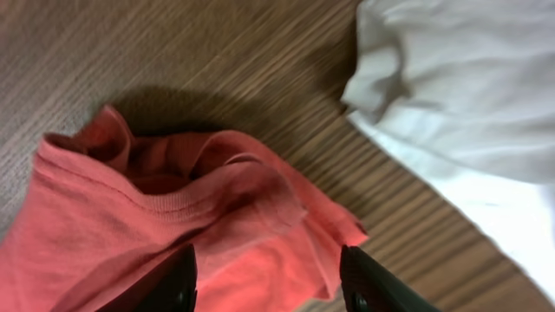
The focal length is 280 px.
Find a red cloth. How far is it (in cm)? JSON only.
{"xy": [133, 196], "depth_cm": 10.3}
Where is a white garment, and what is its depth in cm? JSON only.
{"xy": [449, 94], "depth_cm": 10.5}
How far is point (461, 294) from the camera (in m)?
0.164
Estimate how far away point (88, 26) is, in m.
0.114
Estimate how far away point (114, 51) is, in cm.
11.8
